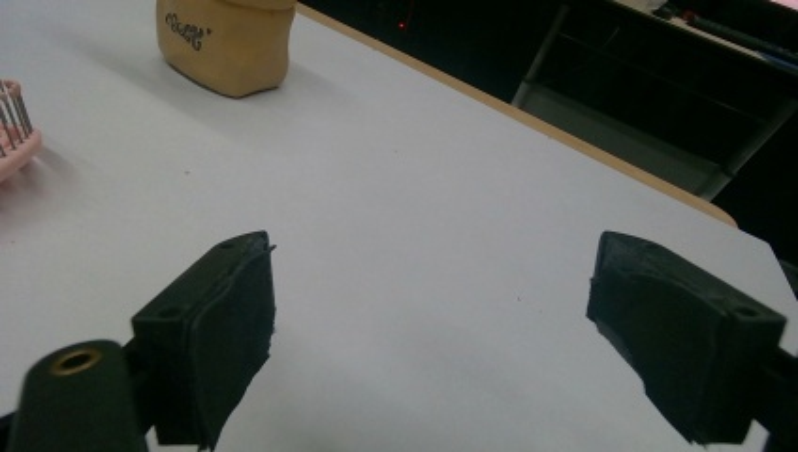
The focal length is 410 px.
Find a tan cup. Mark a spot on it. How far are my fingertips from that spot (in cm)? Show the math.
Where the fingertips would meet: at (430, 257), depth ≈ 11.2 cm
Tan cup: at (223, 36), depth ≈ 24.0 cm
Ahead = object depth - fingertip depth = 24.0 - 11.2 = 12.8 cm
Right of the fingertips ≈ -11.2 cm
Down from the fingertips ≈ -12.1 cm
Straight-line distance = √(ahead² + right² + down²) = √(12.8² + (-11.2)² + (-12.1)²) = 20.9 cm
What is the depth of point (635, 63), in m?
1.432
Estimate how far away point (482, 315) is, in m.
0.186
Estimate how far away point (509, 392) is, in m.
0.160
